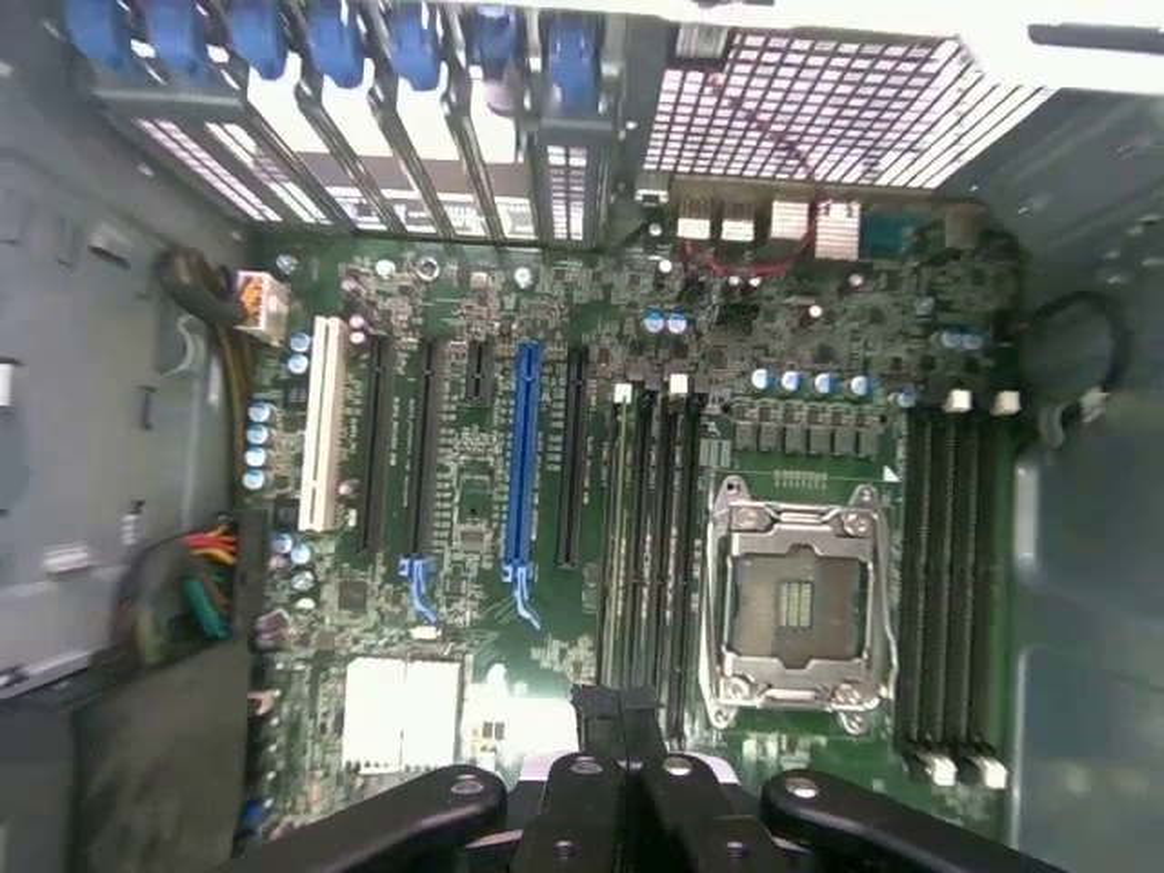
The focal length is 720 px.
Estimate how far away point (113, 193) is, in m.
0.215
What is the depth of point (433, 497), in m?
0.296
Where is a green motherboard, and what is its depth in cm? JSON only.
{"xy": [551, 417], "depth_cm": 29.9}
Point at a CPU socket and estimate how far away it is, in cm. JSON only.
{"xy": [793, 604], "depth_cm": 29.4}
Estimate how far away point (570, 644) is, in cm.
29.4
